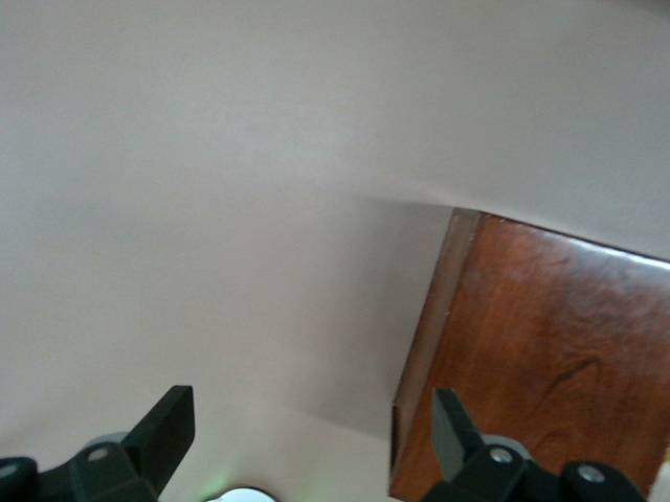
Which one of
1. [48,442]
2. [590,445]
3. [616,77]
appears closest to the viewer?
[590,445]

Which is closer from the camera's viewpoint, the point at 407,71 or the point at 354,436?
the point at 407,71

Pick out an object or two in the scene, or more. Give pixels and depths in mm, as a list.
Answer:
- box [544,357]: 422 mm

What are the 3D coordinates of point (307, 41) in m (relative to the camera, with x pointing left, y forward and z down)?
(0.048, 0.621, -0.330)

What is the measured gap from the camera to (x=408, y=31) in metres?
0.598

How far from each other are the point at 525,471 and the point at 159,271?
702mm

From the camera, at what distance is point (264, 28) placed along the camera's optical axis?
629mm

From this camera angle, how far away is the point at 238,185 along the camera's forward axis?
26.28 inches

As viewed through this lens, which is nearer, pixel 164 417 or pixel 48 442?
pixel 164 417

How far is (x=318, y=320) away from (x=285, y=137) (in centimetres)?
30.2

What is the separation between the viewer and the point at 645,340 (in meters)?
0.405

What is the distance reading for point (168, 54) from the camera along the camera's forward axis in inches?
25.85

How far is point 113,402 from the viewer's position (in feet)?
2.484

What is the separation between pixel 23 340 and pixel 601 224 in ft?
3.366

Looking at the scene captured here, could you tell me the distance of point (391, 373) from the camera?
26.34 inches

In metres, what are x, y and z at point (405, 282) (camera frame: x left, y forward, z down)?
(-0.107, 0.646, 0.044)

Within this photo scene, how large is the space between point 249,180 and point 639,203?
1.928ft

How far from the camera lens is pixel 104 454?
0.355ft
